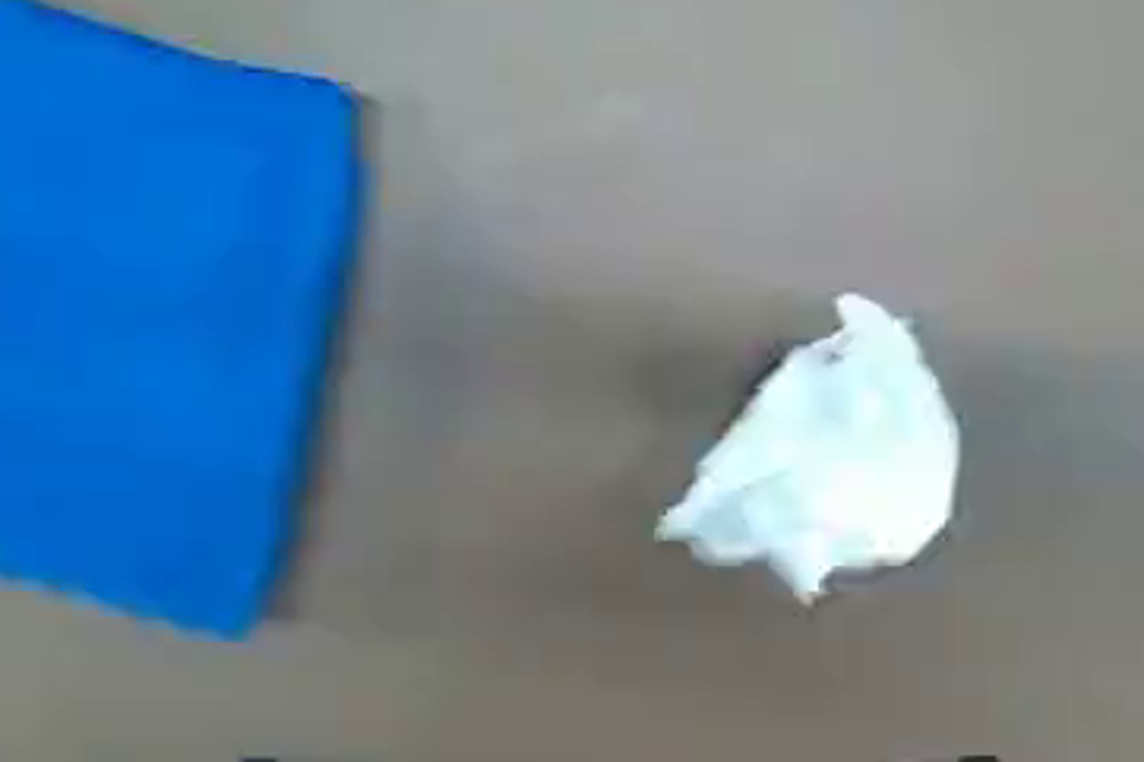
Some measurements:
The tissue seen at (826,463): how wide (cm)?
7.4 centimetres
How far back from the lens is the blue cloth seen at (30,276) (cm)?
37.8 centimetres
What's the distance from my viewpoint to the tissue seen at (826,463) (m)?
0.396 metres
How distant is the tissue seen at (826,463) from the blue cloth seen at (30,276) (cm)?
25.7 centimetres
